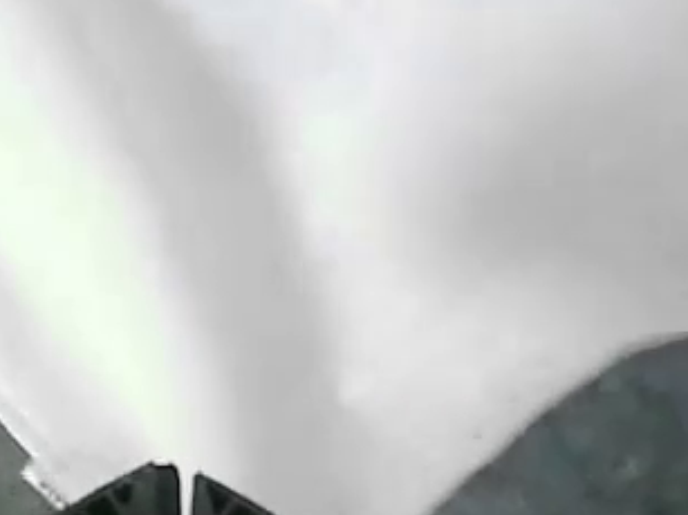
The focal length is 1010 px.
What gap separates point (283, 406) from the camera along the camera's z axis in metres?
0.196

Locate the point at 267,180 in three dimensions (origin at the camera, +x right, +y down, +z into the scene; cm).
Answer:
(-1.3, -1.4, 17.9)

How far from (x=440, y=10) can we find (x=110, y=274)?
0.242 feet

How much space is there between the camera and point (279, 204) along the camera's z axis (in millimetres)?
181

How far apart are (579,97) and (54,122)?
8.9 cm

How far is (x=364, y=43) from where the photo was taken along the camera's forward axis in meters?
0.171

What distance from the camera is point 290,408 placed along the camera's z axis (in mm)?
196

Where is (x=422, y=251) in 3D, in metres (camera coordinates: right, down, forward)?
(0.014, -0.001, 0.185)

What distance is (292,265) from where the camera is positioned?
0.185m

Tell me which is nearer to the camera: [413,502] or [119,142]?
[119,142]

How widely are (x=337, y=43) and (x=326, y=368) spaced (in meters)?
0.061

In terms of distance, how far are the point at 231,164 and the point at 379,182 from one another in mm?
26

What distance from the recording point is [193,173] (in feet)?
0.582

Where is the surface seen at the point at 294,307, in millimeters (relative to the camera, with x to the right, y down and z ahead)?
(-9, 9, 188)

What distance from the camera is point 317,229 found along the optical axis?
18.3 cm

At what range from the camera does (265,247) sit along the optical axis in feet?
0.602

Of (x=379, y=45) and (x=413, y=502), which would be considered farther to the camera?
(x=413, y=502)

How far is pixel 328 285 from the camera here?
0.187 metres

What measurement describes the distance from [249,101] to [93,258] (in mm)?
41

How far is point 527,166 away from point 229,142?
0.052 meters

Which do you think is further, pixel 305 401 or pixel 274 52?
pixel 305 401
